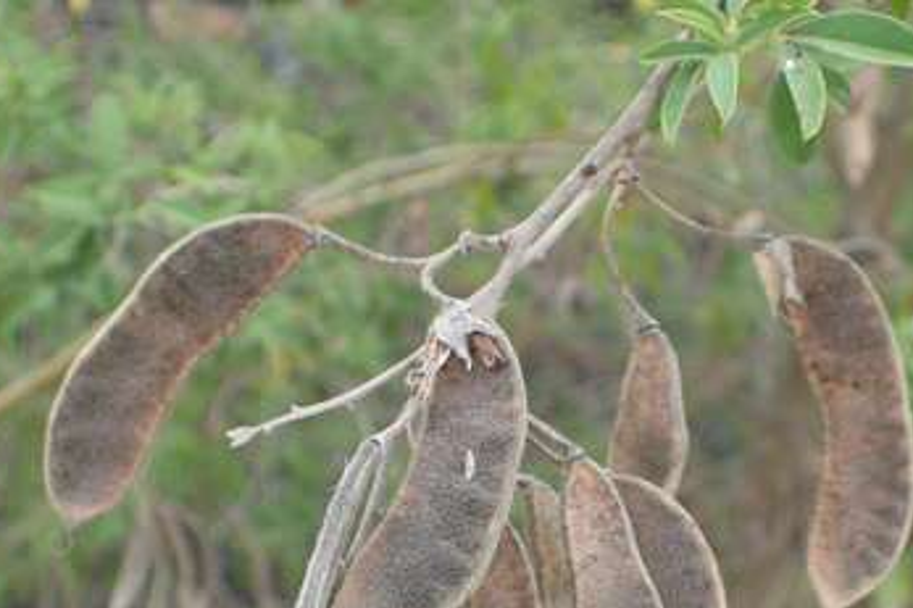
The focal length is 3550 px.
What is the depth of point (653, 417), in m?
0.46
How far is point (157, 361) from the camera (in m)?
0.46
